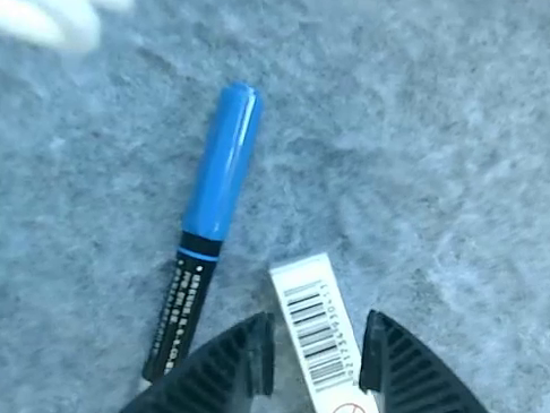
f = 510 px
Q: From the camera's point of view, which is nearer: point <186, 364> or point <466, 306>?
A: Point <186, 364>.
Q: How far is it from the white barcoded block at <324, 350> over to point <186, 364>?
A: Around 44 millimeters.
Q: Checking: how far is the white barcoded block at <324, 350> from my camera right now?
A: Around 137 millimeters.
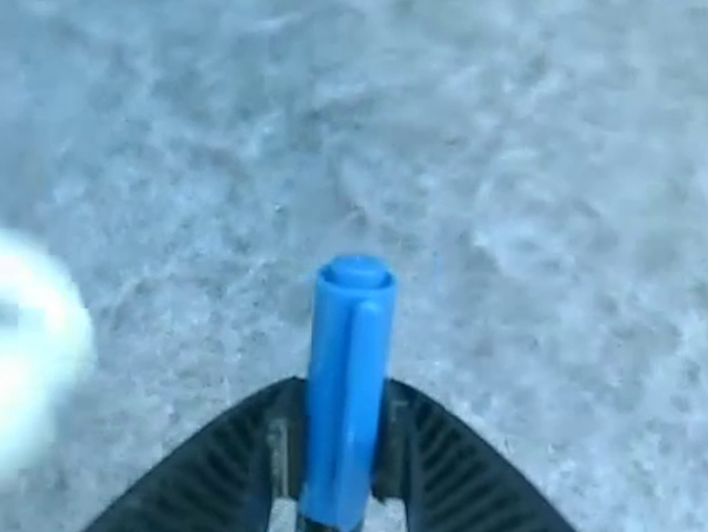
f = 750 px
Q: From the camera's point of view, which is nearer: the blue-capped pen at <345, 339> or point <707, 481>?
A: The blue-capped pen at <345, 339>.
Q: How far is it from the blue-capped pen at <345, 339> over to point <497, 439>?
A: Around 77 millimeters.
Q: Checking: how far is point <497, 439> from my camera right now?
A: Around 175 millimeters.
